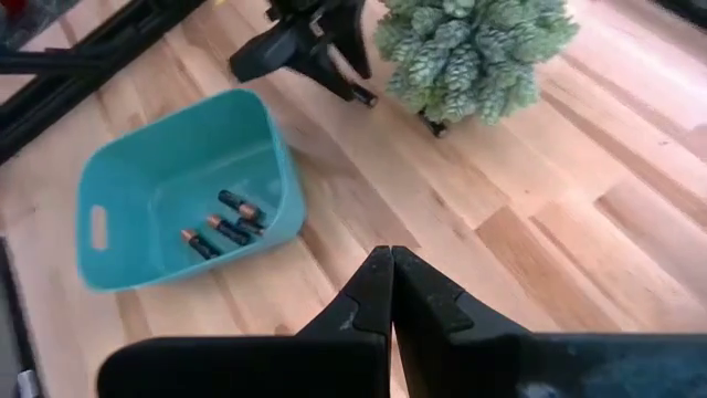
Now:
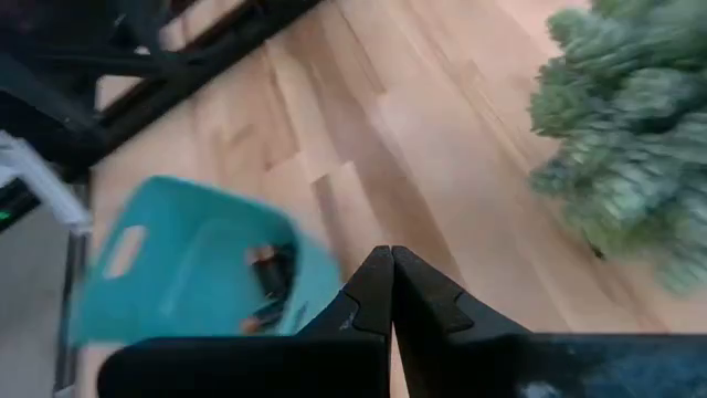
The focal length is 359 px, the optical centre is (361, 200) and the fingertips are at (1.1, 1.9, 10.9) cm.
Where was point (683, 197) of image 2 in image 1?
[447, 66]
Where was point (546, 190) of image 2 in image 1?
[394, 90]
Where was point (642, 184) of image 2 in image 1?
[428, 62]
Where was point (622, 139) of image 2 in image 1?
[417, 46]
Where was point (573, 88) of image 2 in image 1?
[394, 26]
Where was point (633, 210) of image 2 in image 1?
[426, 76]
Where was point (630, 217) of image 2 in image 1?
[426, 79]
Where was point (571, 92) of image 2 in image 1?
[393, 28]
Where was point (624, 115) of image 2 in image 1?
[416, 33]
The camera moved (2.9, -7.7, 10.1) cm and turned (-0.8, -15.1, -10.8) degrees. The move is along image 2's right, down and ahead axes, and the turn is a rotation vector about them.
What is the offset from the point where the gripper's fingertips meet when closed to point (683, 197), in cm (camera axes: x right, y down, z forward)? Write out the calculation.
Match in image 1: (447, 66)
Lens distortion: small
With the camera's turn undone = (447, 66) rotated by (0.8, 15.1, 10.8) degrees = (585, 74)
Parallax in y = 74 − 197 = -123 px
Pixels from centre = 74 − 200 = -126 px
Depth = (focal length × move down − pixels from centre × move ahead) ÷ parallax = (359 × (-7.7) − (-126) × 10.1) ÷ (-123) = (-2764.3 − (-1272.6)) ÷ (-123) = -1491.7 ÷ (-123) = 12.1 cm
Right of the camera = (x − centre x) × depth ÷ focal length = (683 − 361) × 12.1 ÷ 359 = 10.9 cm
Down from the camera = (y − centre y) × depth ÷ focal length = (197 − 200) × 12.1 ÷ 359 = -0.1 cm
Offset = (right, down, depth) − fingertips = (10.9, -0.1, 12.1) − (1.1, 1.9, 10.9) = (9.8, -2.0, 1.2) cm
Between the fingers? no
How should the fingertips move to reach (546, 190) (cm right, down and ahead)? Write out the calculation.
Match in image 1: (394, 90)
Lens distortion: small
With the camera's turn undone = (394, 90) rotated by (0.8, 15.1, 10.8) degrees = (517, 95)
Parallax in y = 95 − 190 = -95 px
Pixels from centre = 95 − 200 = -105 px
Depth = (focal length × move down − pixels from centre × move ahead) ÷ parallax = (359 × (-7.7) − (-105) × 10.1) ÷ (-95) = (-2764.3 − (-1060.5)) ÷ (-95) = -1703.8 ÷ (-95) = 17.9 cm
Right of the camera = (x − centre x) × depth ÷ focal length = (546 − 361) × 17.9 ÷ 359 = 9.2 cm
Down from the camera = (y − centre y) × depth ÷ focal length = (190 − 200) × 17.9 ÷ 359 = -0.5 cm
Offset = (right, down, depth) − fingertips = (9.2, -0.5, 17.9) − (1.1, 1.9, 10.9) = (8.1, -2.4, 7.0) cm
Between the fingers? no
